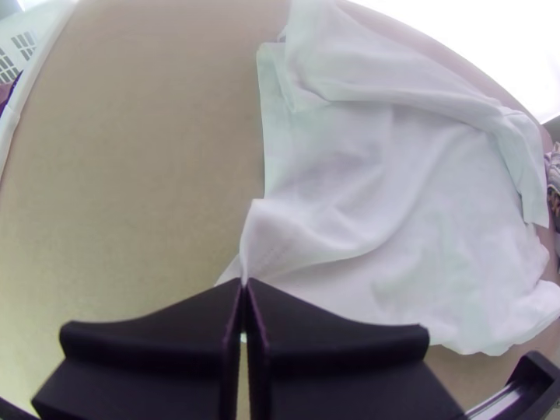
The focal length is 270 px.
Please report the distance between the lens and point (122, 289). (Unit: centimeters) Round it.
18 cm
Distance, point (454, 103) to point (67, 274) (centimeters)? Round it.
49 cm
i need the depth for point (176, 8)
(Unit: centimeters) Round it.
25 cm
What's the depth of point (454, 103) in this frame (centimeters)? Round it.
30 cm
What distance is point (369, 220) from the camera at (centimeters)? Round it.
22 cm
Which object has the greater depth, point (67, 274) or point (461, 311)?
Point (461, 311)
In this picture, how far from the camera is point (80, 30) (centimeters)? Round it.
21 cm
